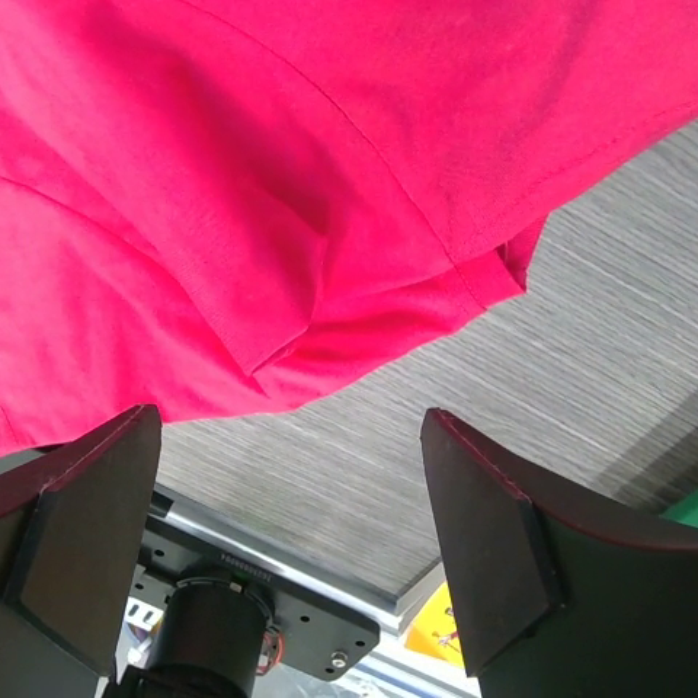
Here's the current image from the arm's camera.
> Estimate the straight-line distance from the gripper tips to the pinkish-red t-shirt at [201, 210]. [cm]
8.4 cm
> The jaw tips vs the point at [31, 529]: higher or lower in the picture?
higher
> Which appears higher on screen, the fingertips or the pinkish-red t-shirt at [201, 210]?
the pinkish-red t-shirt at [201, 210]
